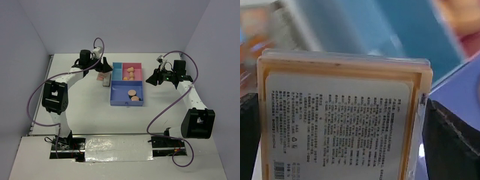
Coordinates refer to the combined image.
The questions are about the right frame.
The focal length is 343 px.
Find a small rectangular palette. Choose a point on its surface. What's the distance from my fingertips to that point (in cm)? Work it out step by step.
Where the fingertips would meet: pixel (341, 106), depth: about 14.9 cm
Small rectangular palette: pixel (342, 127), depth: about 13.9 cm
Ahead = object depth - fingertip depth = 13.9 - 14.9 = -1.0 cm
Right of the fingertips: about 0.1 cm
Down from the fingertips: about 0.7 cm
Distance = sqrt(ahead^2 + right^2 + down^2) = sqrt((-1.0)^2 + 0.1^2 + 0.7^2) = 1.2 cm
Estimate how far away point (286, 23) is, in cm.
27.7
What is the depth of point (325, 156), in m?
0.144
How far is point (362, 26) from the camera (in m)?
0.312
